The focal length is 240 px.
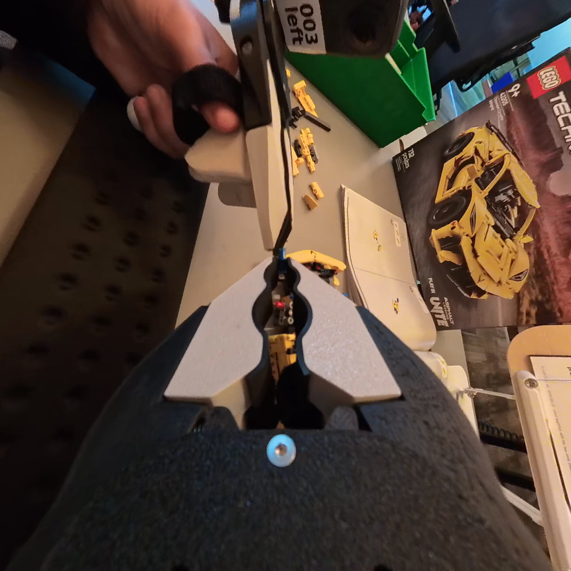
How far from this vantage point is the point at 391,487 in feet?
0.15

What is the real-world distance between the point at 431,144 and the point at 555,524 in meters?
0.58

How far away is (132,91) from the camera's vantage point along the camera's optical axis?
176 millimetres

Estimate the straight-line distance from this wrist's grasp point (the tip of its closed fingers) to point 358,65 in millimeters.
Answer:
409

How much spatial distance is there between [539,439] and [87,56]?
584 millimetres

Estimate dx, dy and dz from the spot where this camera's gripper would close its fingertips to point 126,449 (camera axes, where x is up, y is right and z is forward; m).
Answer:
(-0.052, -0.035, -0.099)

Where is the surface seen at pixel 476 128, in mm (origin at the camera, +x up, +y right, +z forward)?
(273, 330, 415)

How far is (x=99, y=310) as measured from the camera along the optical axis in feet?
0.51

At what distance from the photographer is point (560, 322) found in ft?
1.10

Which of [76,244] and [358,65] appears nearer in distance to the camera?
[76,244]

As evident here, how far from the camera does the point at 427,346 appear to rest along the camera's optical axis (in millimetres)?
404

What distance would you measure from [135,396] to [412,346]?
39.9 cm

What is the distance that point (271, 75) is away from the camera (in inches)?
5.50

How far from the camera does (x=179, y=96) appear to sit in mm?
135

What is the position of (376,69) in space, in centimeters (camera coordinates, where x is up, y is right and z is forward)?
(33.6, 14.1, 37.2)

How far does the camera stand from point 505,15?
0.87 m

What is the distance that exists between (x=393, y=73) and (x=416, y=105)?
7.3 cm

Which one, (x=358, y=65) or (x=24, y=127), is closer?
(x=24, y=127)

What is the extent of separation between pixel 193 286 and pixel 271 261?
4.79 inches

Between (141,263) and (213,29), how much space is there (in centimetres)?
15.8

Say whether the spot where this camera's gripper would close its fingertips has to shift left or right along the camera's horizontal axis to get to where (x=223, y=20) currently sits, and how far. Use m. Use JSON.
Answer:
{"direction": "left", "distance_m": 0.043}

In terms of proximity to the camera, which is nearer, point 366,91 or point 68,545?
point 68,545

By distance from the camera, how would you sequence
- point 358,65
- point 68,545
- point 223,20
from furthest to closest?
point 358,65, point 223,20, point 68,545

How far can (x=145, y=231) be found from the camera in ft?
0.60

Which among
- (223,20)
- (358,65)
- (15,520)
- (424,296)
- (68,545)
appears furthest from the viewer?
(424,296)

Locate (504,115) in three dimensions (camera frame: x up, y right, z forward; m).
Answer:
(0.276, 0.354, 0.388)

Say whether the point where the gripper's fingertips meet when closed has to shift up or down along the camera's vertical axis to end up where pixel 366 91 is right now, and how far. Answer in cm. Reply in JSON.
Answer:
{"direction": "up", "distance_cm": 31.4}
